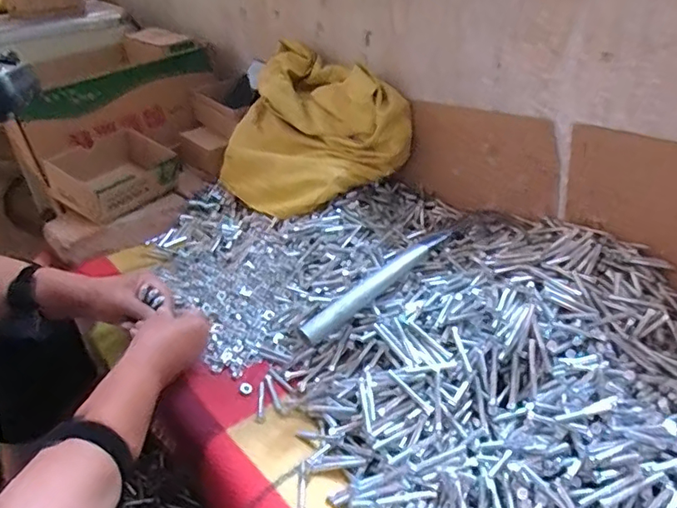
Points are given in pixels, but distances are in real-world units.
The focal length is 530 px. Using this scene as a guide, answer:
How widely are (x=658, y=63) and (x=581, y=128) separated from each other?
0.107 metres

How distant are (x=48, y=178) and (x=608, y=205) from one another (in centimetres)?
86.5

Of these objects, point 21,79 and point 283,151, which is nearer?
point 21,79

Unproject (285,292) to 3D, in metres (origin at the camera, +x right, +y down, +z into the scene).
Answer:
(-0.072, 0.053, 0.727)

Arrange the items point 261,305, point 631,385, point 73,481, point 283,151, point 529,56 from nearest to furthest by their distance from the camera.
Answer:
point 73,481
point 631,385
point 529,56
point 261,305
point 283,151

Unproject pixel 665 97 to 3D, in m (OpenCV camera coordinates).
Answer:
(0.324, -0.154, 0.522)

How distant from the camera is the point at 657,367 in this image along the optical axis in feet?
1.727

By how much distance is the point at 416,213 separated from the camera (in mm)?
800

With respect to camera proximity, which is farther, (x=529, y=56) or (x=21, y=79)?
(x=529, y=56)

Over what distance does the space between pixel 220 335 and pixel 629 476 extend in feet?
1.612

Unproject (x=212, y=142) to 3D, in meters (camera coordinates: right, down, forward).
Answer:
(-0.258, -0.229, 1.103)

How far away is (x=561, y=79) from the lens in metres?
0.597

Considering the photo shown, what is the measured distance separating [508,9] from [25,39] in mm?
956

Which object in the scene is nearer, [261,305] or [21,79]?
[21,79]

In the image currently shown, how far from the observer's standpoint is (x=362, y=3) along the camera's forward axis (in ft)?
2.582

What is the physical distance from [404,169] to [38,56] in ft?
2.595

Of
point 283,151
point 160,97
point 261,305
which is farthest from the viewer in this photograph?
point 160,97

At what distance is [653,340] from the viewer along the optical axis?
0.551 metres

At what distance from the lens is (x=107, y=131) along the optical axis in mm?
1012

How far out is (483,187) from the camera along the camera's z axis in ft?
2.425

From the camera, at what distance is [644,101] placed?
0.540 meters

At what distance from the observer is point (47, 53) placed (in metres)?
1.089

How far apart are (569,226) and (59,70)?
102.3cm
